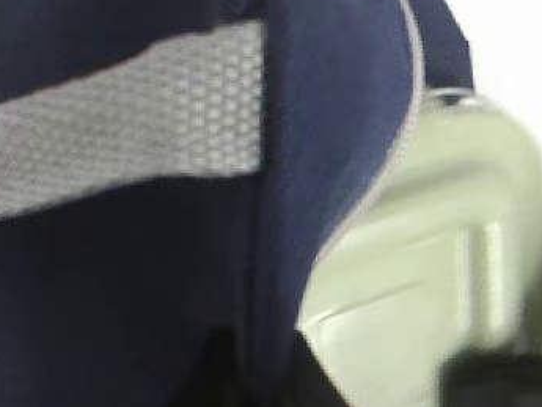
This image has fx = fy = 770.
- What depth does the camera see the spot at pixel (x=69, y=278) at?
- Its depth is about 12.3cm.
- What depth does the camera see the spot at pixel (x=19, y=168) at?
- Its depth is about 10.8cm.
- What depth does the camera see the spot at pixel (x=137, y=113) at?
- Its depth is about 10.4cm.
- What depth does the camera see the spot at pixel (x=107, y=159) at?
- Its depth is about 10.7cm.
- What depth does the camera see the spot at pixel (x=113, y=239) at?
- Its depth is about 12.2cm.
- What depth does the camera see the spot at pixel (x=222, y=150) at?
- Its depth is about 10.5cm.
